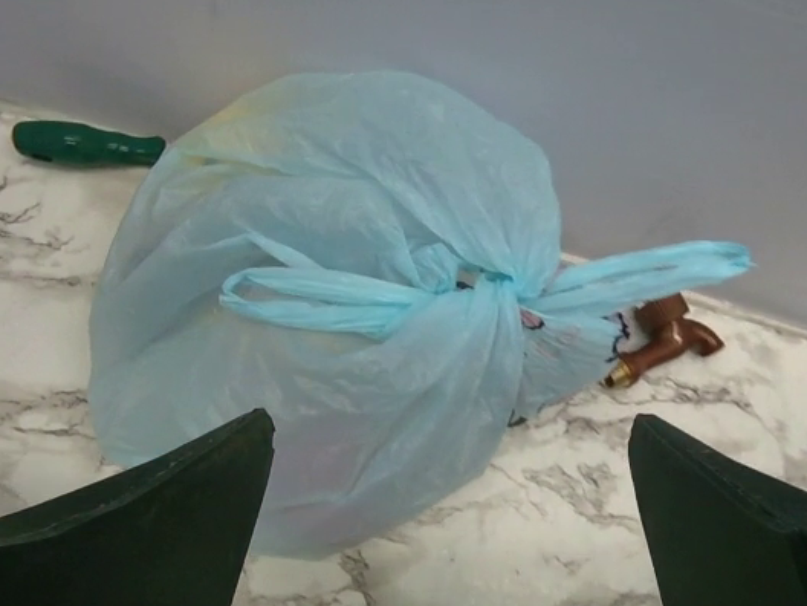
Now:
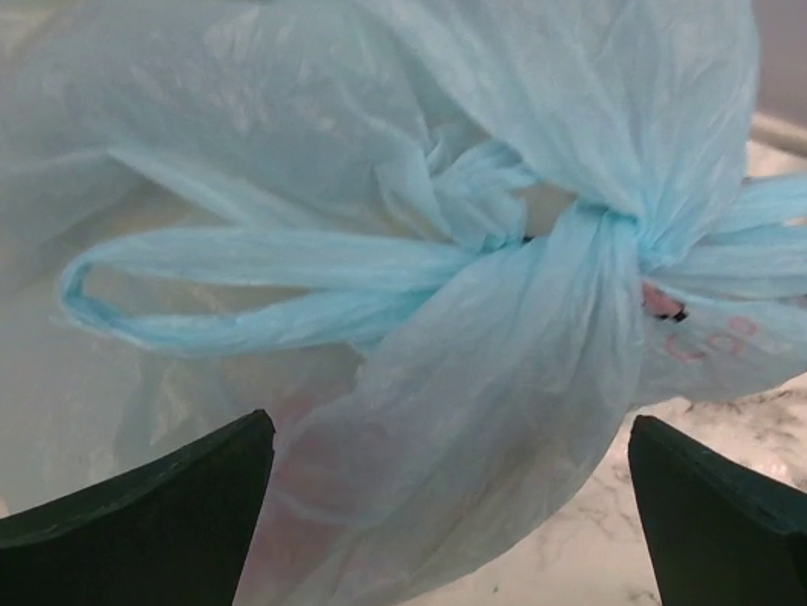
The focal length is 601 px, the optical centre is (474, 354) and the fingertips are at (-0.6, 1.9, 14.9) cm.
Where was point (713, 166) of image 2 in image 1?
[544, 251]
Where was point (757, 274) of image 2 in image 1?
[575, 303]
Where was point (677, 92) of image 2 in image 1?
[524, 218]
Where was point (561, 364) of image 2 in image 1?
[484, 348]
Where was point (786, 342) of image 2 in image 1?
[596, 334]
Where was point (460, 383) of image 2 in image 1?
[430, 355]
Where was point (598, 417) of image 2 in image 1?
[505, 383]
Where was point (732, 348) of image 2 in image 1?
[571, 340]
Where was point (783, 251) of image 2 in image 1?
[586, 291]
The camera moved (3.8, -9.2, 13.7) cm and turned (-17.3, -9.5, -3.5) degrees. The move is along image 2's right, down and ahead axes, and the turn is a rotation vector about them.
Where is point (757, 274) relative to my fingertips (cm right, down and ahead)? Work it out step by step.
Match in image 1: (575, 303)
Lens distortion: small
Corrected for the turn = (575, 303) rotated by (17.3, 9.5, 3.5) degrees = (704, 113)
Disparity in y = 113 - 274 = -161 px
Pixels from centre = 113 - 354 = -241 px
Depth = (focal length · move down - pixels from centre · move ahead) / disparity = (601 · (-9.2) - (-241) · 13.7) / (-161) = (-5529.2 - (-3301.7)) / (-161) = -2227.5 / (-161) = 13.8 cm
Right of the camera = (x - centre x) · depth / focal length = (757 - 474) · 13.8 / 601 = 6.5 cm
Down from the camera = (y - centre y) · depth / focal length = (274 - 354) · 13.8 / 601 = -1.8 cm
Offset = (right, down, depth) - fingertips = (6.5, -1.8, 13.8) - (-0.6, 1.9, 14.9) = (7.1, -3.7, -1.1) cm
Between the fingers? no
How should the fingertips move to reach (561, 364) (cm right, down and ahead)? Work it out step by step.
Match in image 1: (484, 348)
Lens distortion: small
Corrected for the turn = (484, 348) rotated by (17.3, 9.5, 3.5) degrees = (595, 162)
Disparity in y = 162 - 364 = -202 px
Pixels from centre = 162 - 354 = -192 px
Depth = (focal length · move down - pixels from centre · move ahead) / disparity = (601 · (-9.2) - (-192) · 13.7) / (-202) = (-5529.2 - (-2630.4)) / (-202) = -2898.8 / (-202) = 14.4 cm
Right of the camera = (x - centre x) · depth / focal length = (561 - 474) · 14.4 / 601 = 2.1 cm
Down from the camera = (y - centre y) · depth / focal length = (364 - 354) · 14.4 / 601 = 0.2 cm
Offset = (right, down, depth) - fingertips = (2.1, 0.2, 14.4) - (-0.6, 1.9, 14.9) = (2.7, -1.7, -0.5) cm
Between the fingers? maybe
